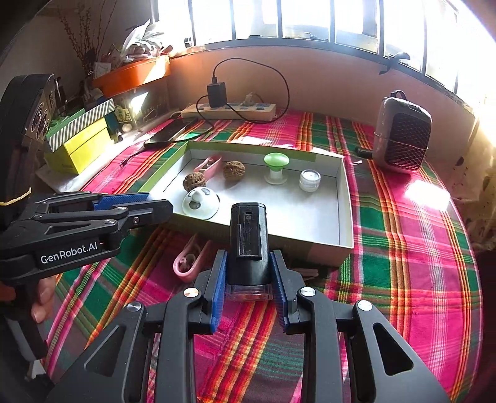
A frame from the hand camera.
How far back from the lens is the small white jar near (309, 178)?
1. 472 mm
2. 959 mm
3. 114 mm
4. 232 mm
4
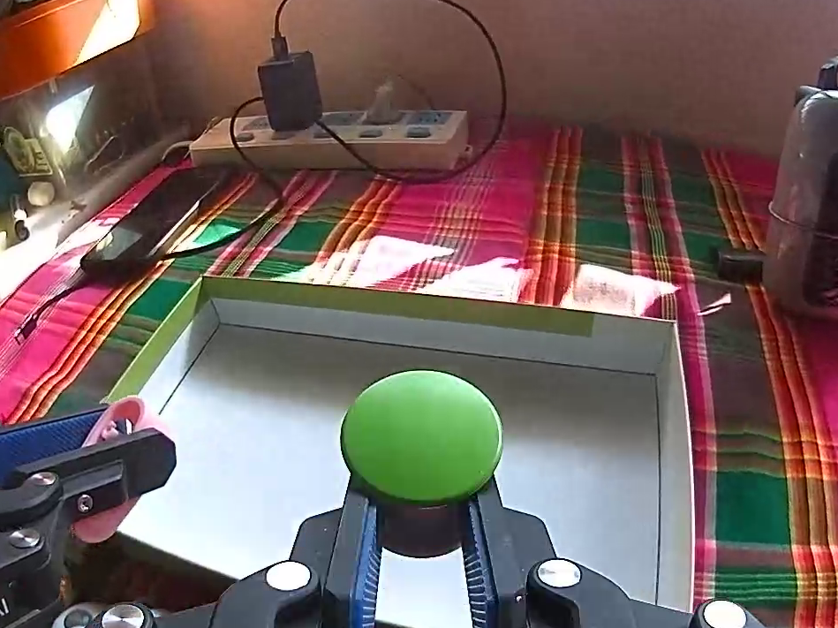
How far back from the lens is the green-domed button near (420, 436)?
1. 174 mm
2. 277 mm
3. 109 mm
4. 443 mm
3
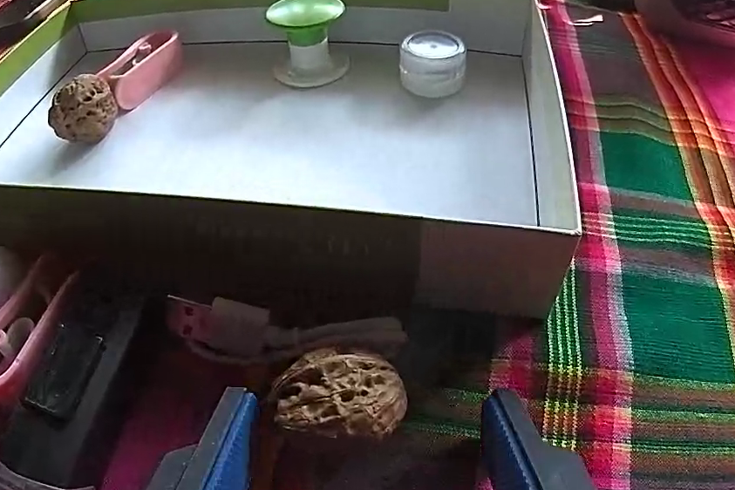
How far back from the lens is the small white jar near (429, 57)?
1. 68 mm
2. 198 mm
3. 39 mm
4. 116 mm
2
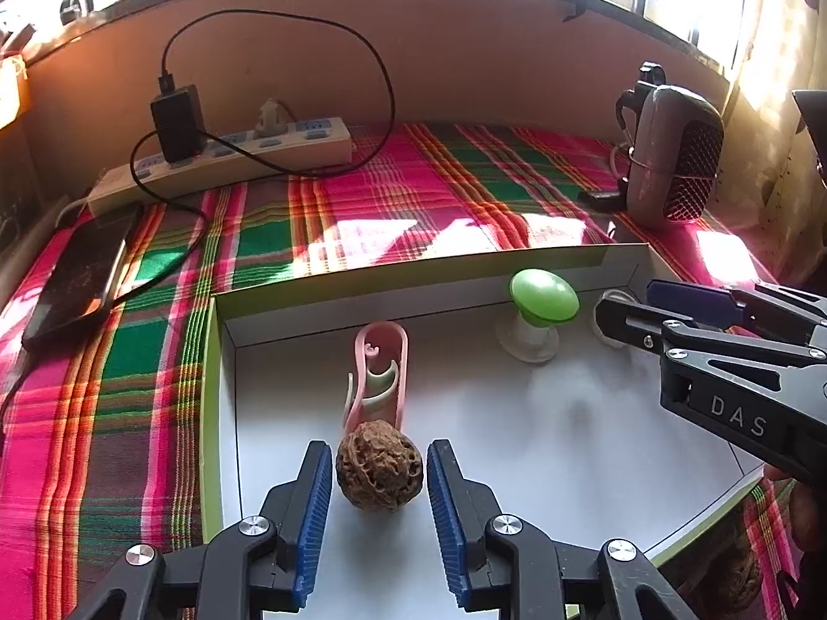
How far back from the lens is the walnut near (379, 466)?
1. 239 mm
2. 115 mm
2
